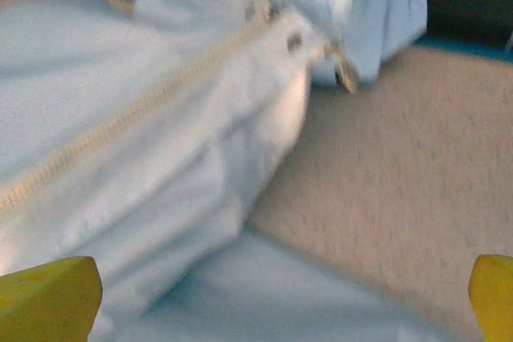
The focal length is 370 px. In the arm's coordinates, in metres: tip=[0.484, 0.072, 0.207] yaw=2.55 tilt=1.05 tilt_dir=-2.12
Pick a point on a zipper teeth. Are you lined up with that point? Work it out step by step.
Zipper teeth: at (116, 128)
Where the gripper would land if lowered straight down: (303, 338)
Gap right in the picture ≈ -0.116 m
Gap up in the picture ≈ 0.116 m
Picture right, in the arm's axes = (cos(yaw), sin(yaw)) = (cos(2.55), sin(2.55)) = (-0.830, 0.558)
Picture up, in the arm's axes = (-sin(yaw), cos(yaw)) = (-0.558, -0.830)
Move = gap right × picture right + gap up × picture up = -0.116 × (-0.830, 0.558) + 0.116 × (-0.558, -0.830) = (0.032, -0.161) m
New position = tip + move = (0.484, 0.072) + (0.032, -0.161) = (0.516, -0.089) m
Length of the move = √(0.032² + (-0.161)²) = 0.164 m
Lined up (within 0.02 m)? 0.164 ≥ 0.02, so no
